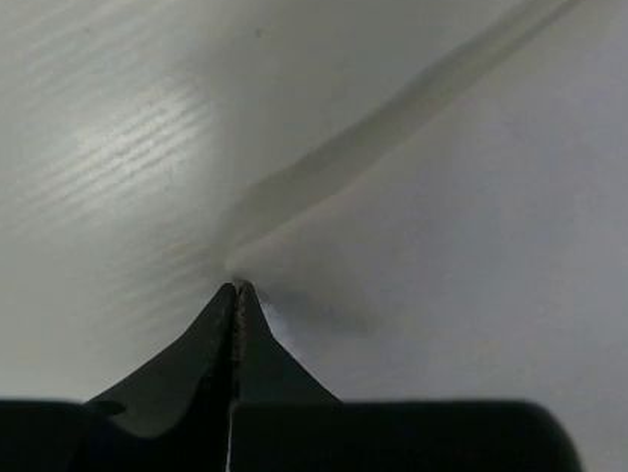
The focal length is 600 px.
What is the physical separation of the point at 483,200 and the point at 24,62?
111 millimetres

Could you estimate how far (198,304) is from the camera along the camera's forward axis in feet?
0.50

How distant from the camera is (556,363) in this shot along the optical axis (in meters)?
0.16

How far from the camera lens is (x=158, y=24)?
12.7 centimetres

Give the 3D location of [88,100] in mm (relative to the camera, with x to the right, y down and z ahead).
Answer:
(-52, -31, 133)

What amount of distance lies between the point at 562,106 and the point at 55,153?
0.384 feet

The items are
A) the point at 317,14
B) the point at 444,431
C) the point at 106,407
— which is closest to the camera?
the point at 444,431

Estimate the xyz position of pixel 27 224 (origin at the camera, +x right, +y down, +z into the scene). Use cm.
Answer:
(-7.2, -0.3, 14.4)

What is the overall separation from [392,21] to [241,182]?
0.161 feet

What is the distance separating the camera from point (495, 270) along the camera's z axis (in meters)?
0.15

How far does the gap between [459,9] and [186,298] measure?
0.09m

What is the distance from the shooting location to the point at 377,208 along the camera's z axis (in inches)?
5.66

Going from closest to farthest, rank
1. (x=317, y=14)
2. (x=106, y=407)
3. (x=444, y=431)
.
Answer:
(x=444, y=431)
(x=106, y=407)
(x=317, y=14)

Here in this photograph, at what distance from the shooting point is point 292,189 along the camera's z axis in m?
0.14

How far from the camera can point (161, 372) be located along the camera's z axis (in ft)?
0.29

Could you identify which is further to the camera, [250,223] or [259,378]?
[250,223]

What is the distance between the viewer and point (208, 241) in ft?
0.48

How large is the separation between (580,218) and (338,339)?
6.5 centimetres

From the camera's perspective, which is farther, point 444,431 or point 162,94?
point 162,94

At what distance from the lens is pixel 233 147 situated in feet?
0.45

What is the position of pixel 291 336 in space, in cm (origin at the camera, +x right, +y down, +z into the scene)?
(-0.6, 2.6, 15.7)

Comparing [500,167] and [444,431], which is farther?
[500,167]

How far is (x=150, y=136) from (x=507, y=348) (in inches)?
4.13
